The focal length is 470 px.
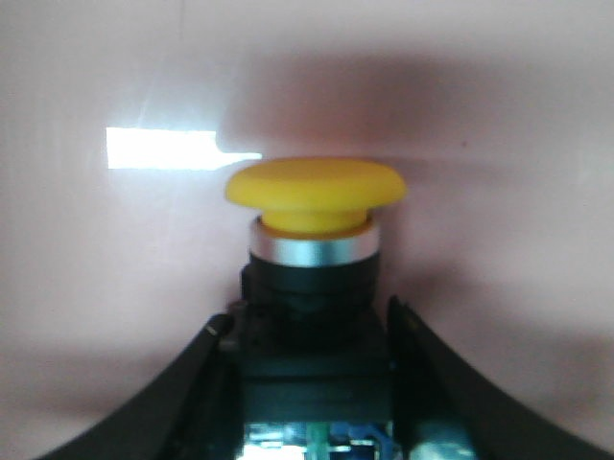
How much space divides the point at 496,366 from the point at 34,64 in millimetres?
150

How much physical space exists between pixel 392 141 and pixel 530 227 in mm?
46

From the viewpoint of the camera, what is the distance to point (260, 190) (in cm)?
9.5

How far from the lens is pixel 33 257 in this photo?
0.129m

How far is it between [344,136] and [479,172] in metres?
0.038

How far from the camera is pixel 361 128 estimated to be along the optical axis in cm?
12.6

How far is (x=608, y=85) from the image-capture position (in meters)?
0.127

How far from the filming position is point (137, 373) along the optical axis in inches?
5.33

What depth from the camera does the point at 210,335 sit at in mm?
100

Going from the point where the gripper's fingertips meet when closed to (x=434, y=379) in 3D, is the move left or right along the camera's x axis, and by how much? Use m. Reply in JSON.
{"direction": "right", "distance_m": 0.019}

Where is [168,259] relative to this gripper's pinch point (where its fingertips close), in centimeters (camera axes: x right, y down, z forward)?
(-4.0, -2.1, 1.4)

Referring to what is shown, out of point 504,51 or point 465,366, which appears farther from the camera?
point 504,51

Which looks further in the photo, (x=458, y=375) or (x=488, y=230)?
(x=488, y=230)

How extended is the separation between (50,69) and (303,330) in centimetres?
9.2

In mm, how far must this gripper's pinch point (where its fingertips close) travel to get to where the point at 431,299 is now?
39

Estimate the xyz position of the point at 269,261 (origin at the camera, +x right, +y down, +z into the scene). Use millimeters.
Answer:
(-7, 9, 98)

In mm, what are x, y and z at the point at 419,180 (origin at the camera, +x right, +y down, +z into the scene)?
(32, -10, 129)

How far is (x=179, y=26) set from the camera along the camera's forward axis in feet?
0.395

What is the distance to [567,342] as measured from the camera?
138 mm

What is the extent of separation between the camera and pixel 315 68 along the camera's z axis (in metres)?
0.123

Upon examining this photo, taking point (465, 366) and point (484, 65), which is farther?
point (484, 65)

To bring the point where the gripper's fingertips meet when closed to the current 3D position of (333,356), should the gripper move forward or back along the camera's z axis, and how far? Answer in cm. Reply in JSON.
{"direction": "back", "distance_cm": 2.0}

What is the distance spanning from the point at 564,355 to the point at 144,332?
0.397 feet

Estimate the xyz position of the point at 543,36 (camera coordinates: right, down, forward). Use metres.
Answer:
(0.062, -0.047, 0.124)

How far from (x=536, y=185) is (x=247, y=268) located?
82mm
